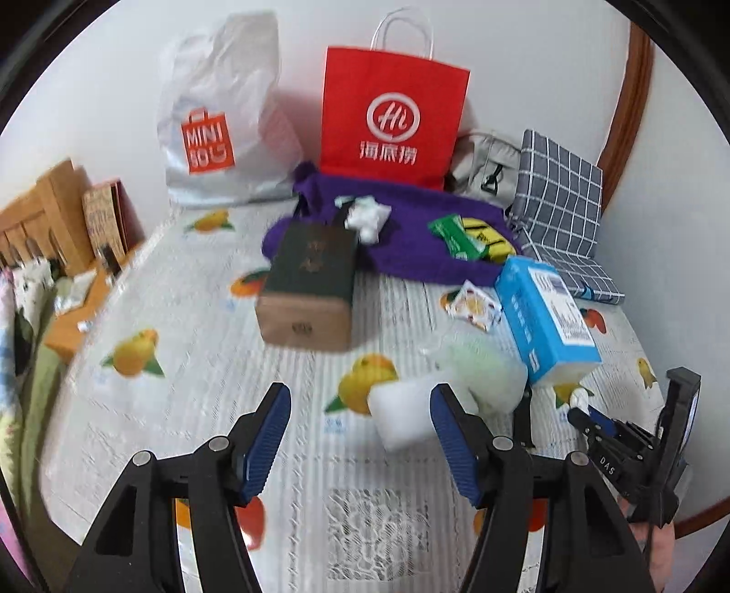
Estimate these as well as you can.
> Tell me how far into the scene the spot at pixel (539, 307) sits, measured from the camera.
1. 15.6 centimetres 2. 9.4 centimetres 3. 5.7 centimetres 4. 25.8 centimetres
4.
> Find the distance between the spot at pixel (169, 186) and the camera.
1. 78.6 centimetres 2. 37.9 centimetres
2.
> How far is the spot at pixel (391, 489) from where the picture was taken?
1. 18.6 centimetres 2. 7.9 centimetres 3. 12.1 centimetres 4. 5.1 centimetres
1.
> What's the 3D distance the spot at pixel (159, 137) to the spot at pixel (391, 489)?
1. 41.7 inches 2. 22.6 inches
2.
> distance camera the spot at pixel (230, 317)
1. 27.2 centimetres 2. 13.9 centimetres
1.
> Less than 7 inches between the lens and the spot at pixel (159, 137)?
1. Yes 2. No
2.
